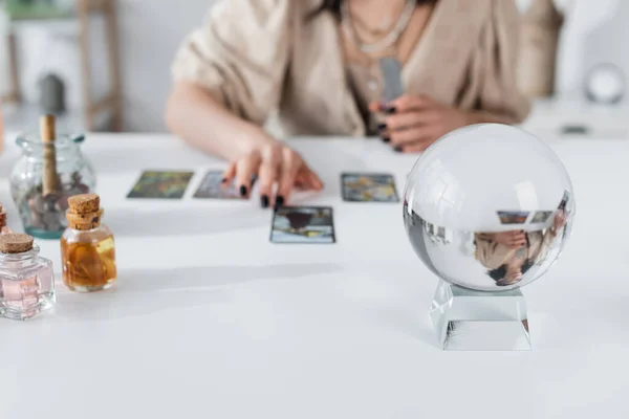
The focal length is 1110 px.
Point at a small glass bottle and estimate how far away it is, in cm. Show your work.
Location: (87, 246)
Endpoints: (83, 195), (90, 291)
Size in pixels = √((90 - 83)² + (291 - 195)²) = 96 px
Physical size ≈ 7.5 cm
Depth = focal length · physical size / size in pixels = 1110 · 7.5 / 96 = 86.7 cm
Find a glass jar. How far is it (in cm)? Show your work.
Location: (31, 185)
Endpoints: (35, 236), (62, 135)
Size in pixels = √((62 - 35)² + (236 - 135)²) = 105 px
Physical size ≈ 9.0 cm
Depth = focal length · physical size / size in pixels = 1110 · 9.0 / 105 = 95.1 cm
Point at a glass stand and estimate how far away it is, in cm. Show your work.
Location: (480, 320)
Endpoints: (430, 310), (527, 328)
Size in pixels = √((527 - 430)² + (328 - 310)²) = 99 px
Physical size ≈ 7.2 cm
Depth = focal length · physical size / size in pixels = 1110 · 7.2 / 99 = 80.7 cm
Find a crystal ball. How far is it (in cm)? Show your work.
Location: (487, 207)
Endpoints: (404, 210), (573, 205)
Size in pixels = √((573 - 404)² + (210 - 205)²) = 169 px
Physical size ≈ 11.9 cm
Depth = focal length · physical size / size in pixels = 1110 · 11.9 / 169 = 78.2 cm
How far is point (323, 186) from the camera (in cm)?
111.7
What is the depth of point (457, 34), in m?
1.399
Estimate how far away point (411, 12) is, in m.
1.440
